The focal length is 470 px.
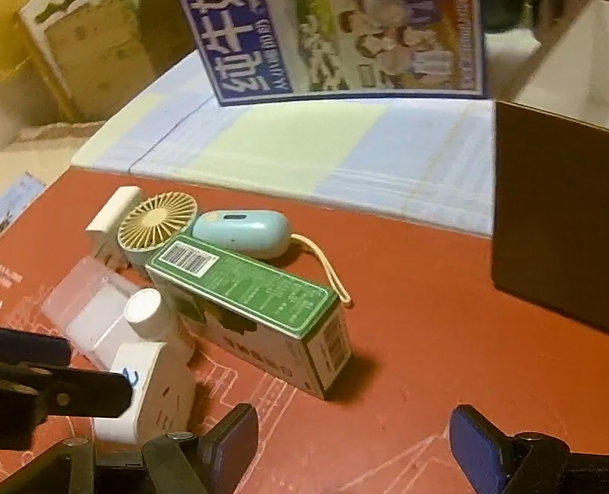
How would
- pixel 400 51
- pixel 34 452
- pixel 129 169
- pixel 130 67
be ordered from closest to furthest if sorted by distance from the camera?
pixel 34 452
pixel 400 51
pixel 129 169
pixel 130 67

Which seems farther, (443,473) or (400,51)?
(400,51)

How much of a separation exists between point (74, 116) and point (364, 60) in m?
1.28

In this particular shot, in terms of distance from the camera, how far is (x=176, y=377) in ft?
0.78

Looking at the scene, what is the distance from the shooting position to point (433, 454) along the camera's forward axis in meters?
0.20

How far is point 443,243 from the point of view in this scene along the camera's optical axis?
0.29m

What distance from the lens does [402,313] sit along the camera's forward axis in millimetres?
263

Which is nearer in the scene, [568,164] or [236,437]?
[236,437]

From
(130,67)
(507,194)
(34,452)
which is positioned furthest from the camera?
(130,67)

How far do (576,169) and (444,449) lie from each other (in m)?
0.14

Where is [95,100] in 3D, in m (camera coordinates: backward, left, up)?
(-1.303, 0.636, 0.452)

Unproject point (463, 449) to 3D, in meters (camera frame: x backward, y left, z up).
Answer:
(-0.109, -0.040, -0.051)

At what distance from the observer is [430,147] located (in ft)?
1.19

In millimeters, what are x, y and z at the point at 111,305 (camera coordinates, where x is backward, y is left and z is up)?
(-324, 140, -39)

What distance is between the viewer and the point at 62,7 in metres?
1.27

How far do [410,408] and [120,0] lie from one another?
1.21 meters

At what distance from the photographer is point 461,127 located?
1.233ft

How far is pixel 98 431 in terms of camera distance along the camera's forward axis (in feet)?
0.66

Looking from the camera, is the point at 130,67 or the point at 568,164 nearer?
the point at 568,164

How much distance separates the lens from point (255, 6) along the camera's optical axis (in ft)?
1.31

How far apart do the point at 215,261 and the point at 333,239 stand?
0.10 meters

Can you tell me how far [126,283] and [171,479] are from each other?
26.5cm

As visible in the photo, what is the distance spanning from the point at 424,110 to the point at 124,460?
1.265 feet
